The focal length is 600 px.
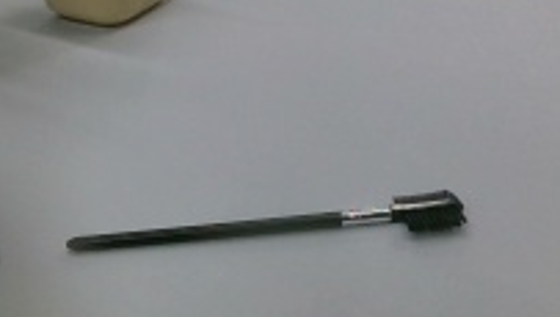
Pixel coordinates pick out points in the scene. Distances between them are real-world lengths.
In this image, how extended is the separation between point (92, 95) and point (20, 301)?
0.155 metres

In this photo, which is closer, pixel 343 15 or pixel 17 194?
pixel 17 194

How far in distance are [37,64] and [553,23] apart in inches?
13.20

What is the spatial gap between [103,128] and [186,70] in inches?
2.84

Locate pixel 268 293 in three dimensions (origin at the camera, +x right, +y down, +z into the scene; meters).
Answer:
(-0.005, 0.050, 0.226)

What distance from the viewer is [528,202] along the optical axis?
25.7 centimetres

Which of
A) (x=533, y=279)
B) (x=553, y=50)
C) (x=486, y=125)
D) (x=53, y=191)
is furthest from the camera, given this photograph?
(x=553, y=50)

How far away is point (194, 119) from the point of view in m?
0.322

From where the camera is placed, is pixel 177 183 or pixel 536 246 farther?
pixel 177 183

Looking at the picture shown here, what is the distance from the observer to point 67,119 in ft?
1.080

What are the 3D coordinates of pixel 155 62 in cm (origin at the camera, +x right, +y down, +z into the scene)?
(-8.1, -6.3, 38.0)

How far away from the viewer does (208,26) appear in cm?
41.8

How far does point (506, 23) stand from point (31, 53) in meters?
0.318

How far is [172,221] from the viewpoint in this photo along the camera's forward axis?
259 millimetres

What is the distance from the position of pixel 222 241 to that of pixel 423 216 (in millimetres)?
82

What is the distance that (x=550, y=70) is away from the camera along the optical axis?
34.0 centimetres

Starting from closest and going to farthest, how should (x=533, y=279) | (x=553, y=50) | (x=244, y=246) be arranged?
(x=533, y=279) → (x=244, y=246) → (x=553, y=50)

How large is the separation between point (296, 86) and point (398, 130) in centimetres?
6.9

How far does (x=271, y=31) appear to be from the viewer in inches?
15.88

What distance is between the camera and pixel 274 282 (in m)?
0.230

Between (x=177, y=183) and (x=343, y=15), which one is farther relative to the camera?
(x=343, y=15)

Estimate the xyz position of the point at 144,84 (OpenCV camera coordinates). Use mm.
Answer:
(-82, -45, 357)

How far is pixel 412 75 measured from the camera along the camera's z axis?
13.57 inches
